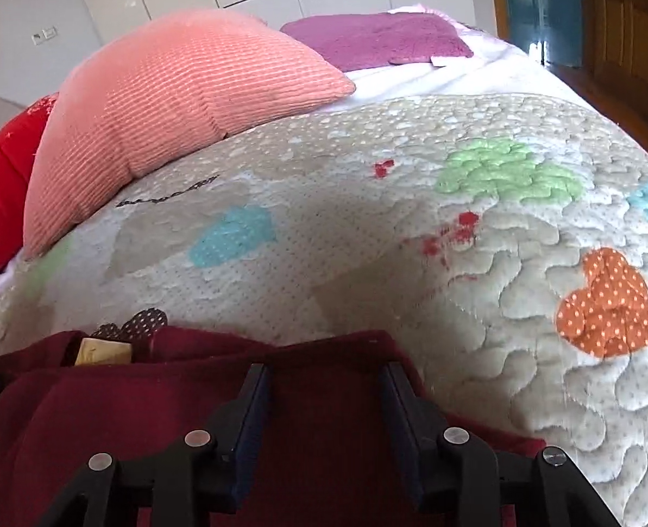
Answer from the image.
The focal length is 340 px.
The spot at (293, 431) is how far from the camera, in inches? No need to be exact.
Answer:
4 in
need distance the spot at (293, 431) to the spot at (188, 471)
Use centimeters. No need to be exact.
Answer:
5 cm
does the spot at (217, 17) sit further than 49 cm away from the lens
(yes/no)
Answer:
no
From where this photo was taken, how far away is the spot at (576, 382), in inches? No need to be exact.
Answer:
4 in
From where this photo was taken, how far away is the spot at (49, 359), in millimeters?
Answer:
158 mm
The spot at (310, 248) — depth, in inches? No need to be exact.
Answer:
7 in
